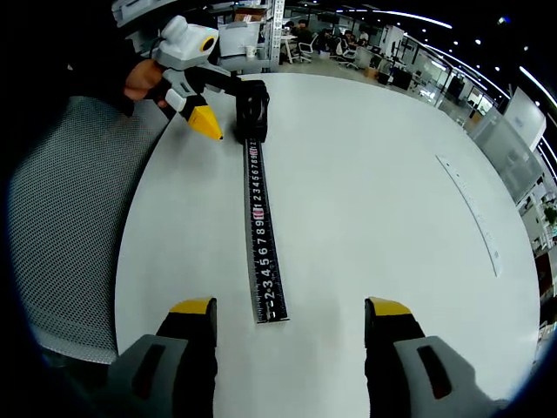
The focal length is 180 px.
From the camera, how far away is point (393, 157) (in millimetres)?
276

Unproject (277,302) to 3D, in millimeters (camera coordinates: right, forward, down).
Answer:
(-6, 136, 71)

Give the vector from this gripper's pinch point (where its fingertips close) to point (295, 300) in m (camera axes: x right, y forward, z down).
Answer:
(0.005, 0.026, 0.015)

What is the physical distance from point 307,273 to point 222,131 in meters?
0.256

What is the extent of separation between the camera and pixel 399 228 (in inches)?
7.81

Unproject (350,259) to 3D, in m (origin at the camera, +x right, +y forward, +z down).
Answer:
(0.066, 0.175, 0.046)

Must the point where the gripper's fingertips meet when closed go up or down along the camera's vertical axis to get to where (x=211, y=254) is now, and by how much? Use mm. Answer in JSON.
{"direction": "up", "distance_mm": 22}

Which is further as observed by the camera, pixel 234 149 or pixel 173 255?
pixel 234 149

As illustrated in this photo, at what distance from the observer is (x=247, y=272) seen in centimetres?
16.3

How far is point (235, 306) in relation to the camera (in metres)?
0.145

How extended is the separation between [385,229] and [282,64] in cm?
418.1

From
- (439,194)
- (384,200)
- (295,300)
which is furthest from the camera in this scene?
(439,194)

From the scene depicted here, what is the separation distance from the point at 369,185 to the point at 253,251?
17.6 centimetres

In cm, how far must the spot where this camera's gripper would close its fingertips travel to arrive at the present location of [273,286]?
2.3

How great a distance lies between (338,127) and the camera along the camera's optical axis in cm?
30.4

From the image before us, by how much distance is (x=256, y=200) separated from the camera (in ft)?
0.624

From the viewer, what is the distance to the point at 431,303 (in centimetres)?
14.7

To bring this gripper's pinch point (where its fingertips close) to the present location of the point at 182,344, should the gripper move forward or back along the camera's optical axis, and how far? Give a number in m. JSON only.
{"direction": "back", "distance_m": 0.073}

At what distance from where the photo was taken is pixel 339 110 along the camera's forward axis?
350 millimetres

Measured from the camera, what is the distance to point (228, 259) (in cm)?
16.8

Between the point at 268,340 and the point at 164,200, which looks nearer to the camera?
the point at 268,340

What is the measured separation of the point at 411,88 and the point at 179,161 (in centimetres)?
539.5

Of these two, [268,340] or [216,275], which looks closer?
[268,340]

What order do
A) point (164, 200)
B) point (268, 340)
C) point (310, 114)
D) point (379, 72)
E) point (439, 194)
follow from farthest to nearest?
1. point (379, 72)
2. point (310, 114)
3. point (439, 194)
4. point (164, 200)
5. point (268, 340)

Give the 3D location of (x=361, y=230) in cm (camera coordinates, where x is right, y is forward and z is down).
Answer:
(8.5, 19.4, 1.8)

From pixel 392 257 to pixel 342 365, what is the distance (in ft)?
0.413

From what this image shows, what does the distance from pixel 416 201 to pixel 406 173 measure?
58 mm
